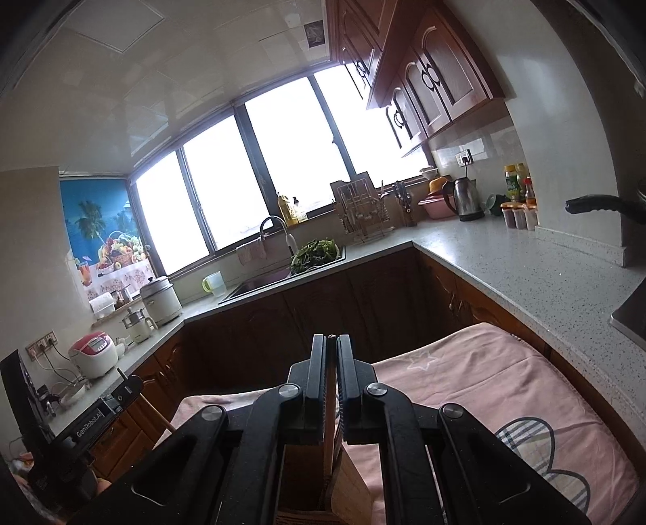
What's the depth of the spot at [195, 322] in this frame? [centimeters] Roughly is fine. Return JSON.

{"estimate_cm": 135}

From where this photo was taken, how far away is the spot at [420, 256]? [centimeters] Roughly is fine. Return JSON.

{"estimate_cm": 107}

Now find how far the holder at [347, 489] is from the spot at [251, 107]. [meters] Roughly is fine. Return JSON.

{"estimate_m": 2.31}

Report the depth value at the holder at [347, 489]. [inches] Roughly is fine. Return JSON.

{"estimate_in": 6}

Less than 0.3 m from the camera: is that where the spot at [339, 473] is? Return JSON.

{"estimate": true}

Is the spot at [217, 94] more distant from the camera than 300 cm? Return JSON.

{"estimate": false}

